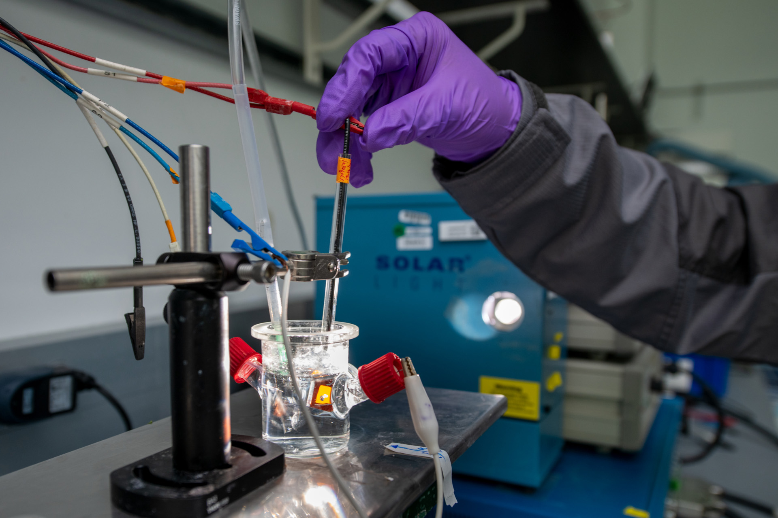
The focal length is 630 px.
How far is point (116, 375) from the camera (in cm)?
52.5
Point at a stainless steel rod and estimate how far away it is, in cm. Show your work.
Location: (131, 276)
Endpoints: (47, 280), (219, 272)
Span in the image = sqrt((219 - 47)**2 + (280 - 272)**2) = 172 px
True span ~ 7.1 cm
Depth = focal length * true span / span in the image = 630 * 7.1 / 172 = 26.0 cm
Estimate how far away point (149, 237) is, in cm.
46.8
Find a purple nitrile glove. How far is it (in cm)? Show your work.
Location: (415, 98)
Endpoints: (319, 105), (520, 90)
Span in the image = sqrt((520 - 319)**2 + (105 - 90)**2) = 202 px
True span ~ 14.8 cm
Depth = focal length * true span / span in the image = 630 * 14.8 / 202 = 46.2 cm
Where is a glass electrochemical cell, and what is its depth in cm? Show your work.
Location: (313, 382)
Endpoints: (231, 371), (402, 388)
Span in the image = sqrt((402 - 231)**2 + (388 - 371)**2) = 172 px
True span ~ 10.2 cm
Depth = focal length * true span / span in the image = 630 * 10.2 / 172 = 37.4 cm
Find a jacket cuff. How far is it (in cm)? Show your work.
Location: (507, 159)
Endpoints: (460, 204), (551, 115)
Span in the image = sqrt((551 - 460)**2 + (204 - 115)**2) = 127 px
True span ~ 9.8 cm
Depth = focal length * true span / span in the image = 630 * 9.8 / 127 = 48.6 cm
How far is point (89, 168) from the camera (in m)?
0.512
